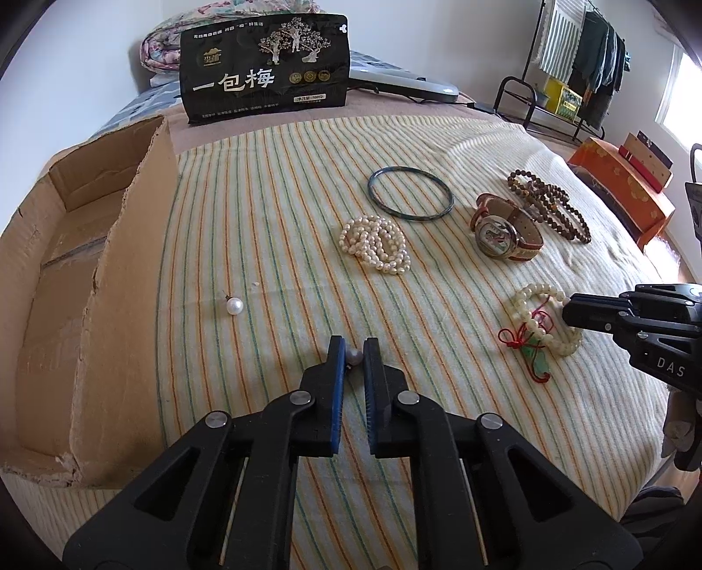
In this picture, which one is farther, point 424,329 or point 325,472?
point 424,329

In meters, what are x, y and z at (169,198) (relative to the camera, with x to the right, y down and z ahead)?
(-0.139, -0.060, 0.166)

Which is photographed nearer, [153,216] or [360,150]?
[153,216]

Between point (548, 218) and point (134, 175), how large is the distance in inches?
15.78

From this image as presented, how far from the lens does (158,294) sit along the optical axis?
5.10 inches

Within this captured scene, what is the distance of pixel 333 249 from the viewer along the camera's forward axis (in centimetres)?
16.1

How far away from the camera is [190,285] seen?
136mm

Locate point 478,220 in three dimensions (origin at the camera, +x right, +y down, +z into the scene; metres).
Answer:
(0.090, -0.040, 0.174)

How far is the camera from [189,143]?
25.0 cm

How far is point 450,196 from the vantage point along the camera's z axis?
0.204 meters

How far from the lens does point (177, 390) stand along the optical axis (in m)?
0.101

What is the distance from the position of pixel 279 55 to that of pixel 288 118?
103 millimetres

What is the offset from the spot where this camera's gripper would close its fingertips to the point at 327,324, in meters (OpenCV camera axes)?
(-0.012, -0.011, 0.001)

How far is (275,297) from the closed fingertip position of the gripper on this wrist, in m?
0.047

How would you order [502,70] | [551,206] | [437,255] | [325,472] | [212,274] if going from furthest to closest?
[502,70] > [551,206] > [437,255] > [212,274] > [325,472]

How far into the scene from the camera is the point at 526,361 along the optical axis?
0.127 metres

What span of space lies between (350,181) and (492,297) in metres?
0.137

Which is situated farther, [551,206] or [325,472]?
[551,206]

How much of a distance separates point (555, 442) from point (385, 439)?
0.382ft

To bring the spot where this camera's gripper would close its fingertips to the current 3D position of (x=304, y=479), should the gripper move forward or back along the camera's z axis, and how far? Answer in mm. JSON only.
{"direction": "back", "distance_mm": 43}

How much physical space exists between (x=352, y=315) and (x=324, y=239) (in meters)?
0.055

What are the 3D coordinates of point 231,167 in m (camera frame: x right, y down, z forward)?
(-0.108, -0.099, 0.212)

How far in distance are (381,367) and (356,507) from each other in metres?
0.064

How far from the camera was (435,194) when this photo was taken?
0.206 metres

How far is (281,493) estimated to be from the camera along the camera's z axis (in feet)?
0.145

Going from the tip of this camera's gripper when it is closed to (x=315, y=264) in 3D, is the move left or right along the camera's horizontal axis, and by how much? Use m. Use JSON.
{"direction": "left", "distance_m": 0.021}

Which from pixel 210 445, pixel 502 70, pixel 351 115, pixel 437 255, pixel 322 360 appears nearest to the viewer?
pixel 210 445
